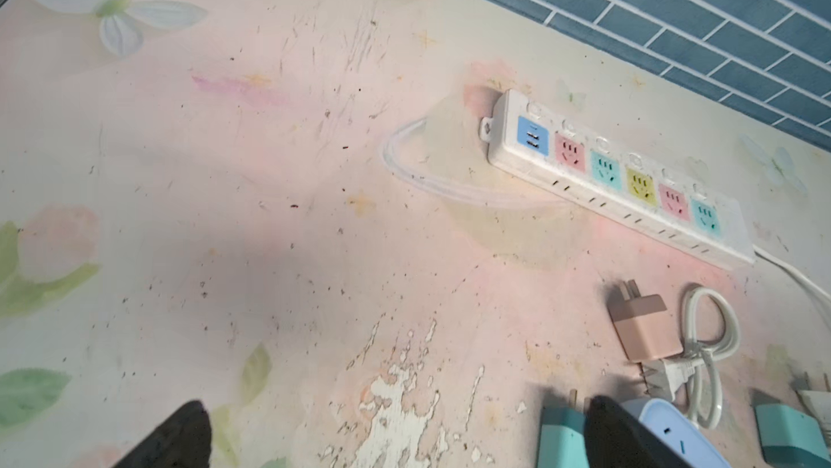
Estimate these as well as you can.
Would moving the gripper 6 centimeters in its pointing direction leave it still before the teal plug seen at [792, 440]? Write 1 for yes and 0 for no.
1
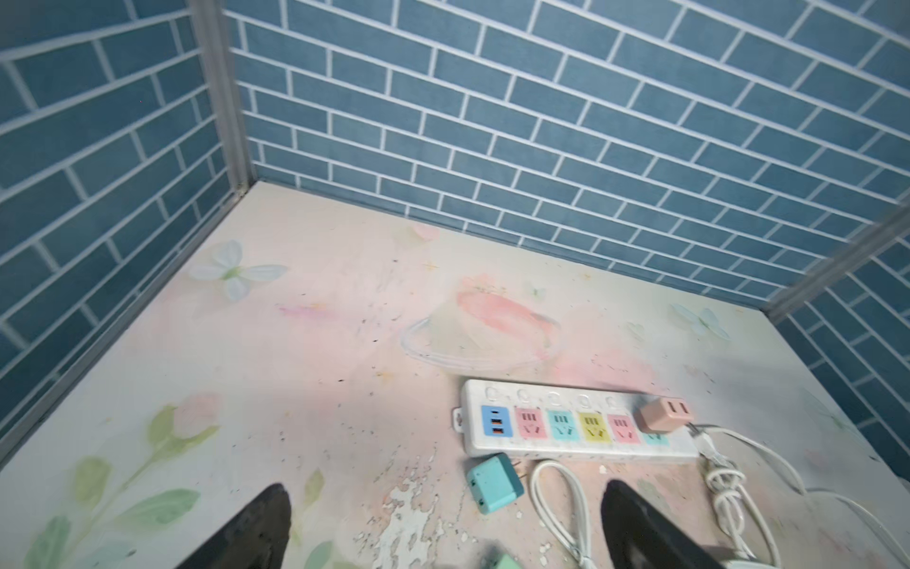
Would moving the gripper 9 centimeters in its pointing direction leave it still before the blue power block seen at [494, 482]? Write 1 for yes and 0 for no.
1
